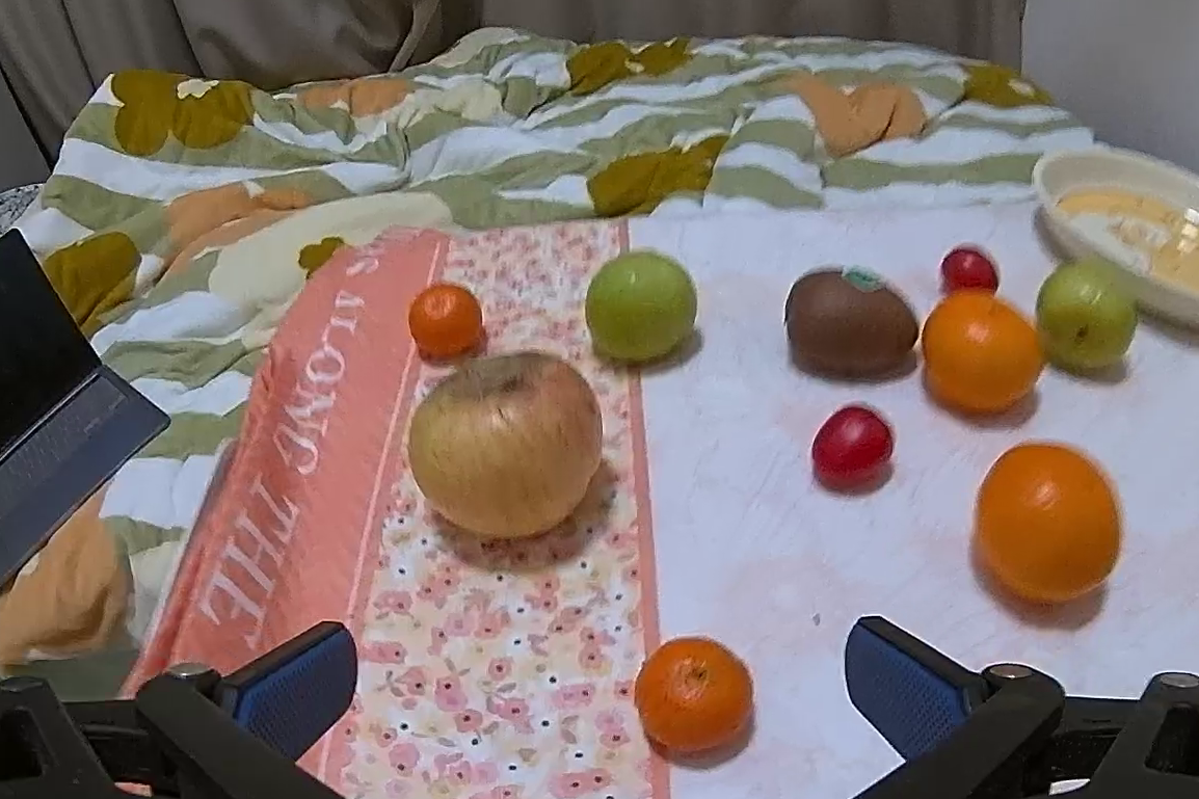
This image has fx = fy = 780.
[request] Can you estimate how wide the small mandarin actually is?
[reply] Probably around 36 mm.
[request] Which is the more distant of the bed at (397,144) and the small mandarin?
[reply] The bed is more distant.
